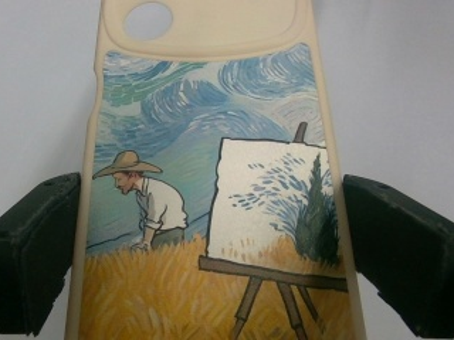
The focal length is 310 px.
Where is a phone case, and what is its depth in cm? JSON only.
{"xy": [213, 252], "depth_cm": 7.5}
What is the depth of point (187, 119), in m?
0.087
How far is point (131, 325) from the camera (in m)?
0.069
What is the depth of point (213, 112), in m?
0.088
